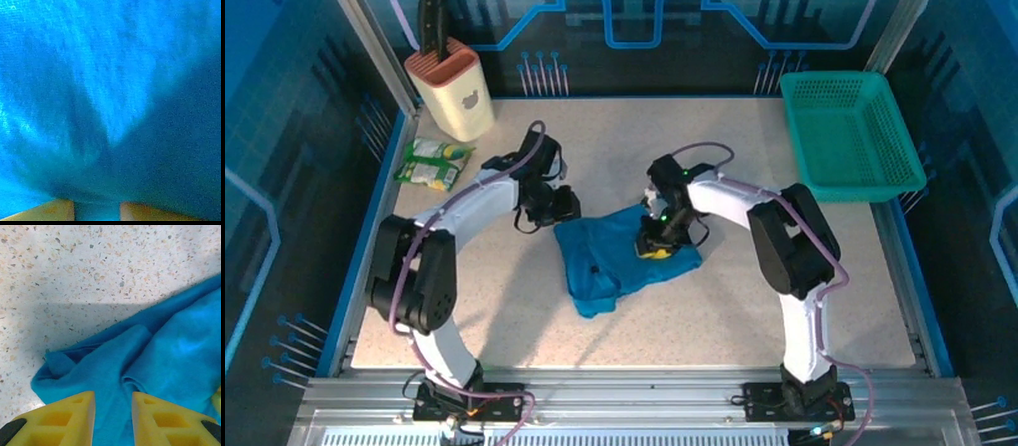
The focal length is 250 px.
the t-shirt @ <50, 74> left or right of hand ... left
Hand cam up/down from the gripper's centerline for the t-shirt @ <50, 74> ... up
